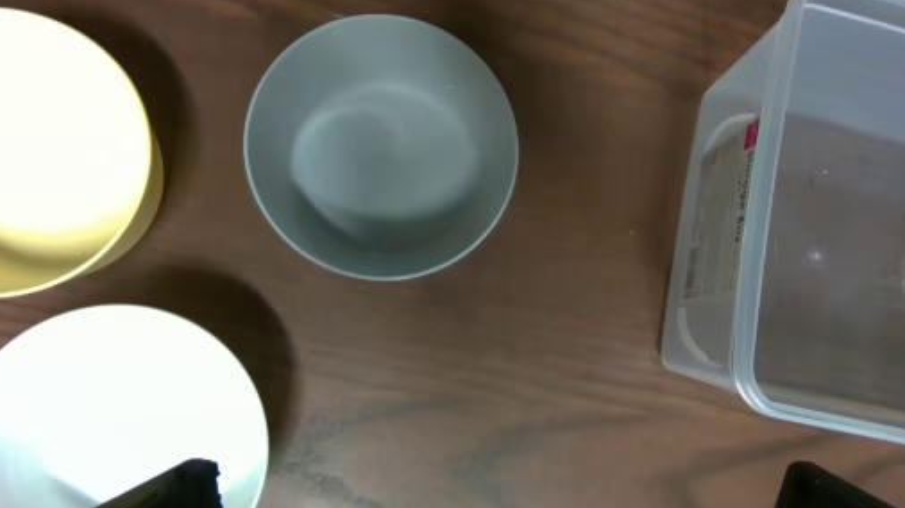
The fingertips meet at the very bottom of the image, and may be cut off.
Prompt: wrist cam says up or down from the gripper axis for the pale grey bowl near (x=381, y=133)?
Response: up

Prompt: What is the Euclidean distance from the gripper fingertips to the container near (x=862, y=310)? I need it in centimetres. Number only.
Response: 32.7

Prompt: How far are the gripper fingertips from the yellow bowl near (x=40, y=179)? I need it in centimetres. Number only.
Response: 29.4

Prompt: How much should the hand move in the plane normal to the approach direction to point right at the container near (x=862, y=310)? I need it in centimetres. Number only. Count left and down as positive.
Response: [-21.8, 8.8]

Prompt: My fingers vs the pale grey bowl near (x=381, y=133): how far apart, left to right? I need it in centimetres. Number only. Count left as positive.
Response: 5.6

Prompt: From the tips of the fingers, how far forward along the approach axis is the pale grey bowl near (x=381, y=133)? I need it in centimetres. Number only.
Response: 23.5

